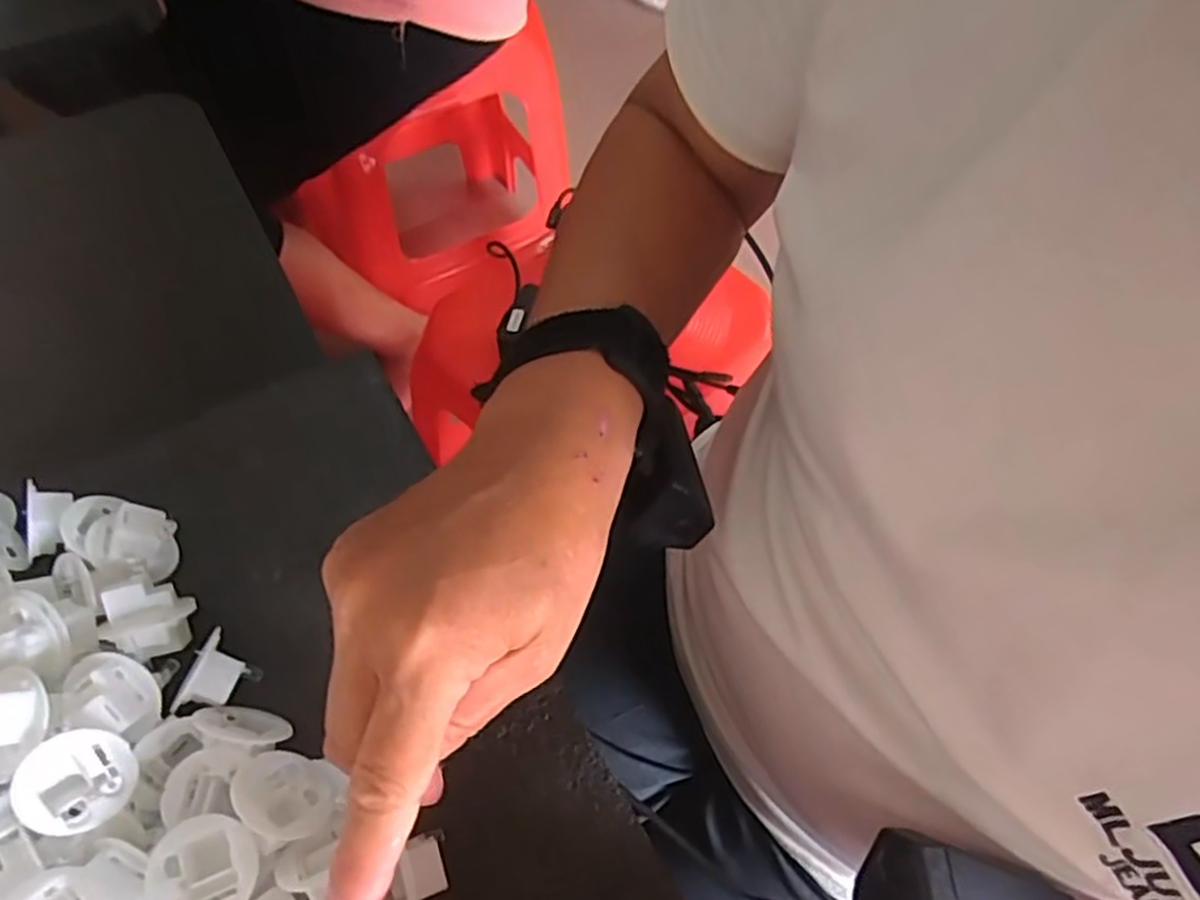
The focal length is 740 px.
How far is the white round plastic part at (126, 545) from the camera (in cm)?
29.7
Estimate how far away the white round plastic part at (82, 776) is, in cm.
24.0
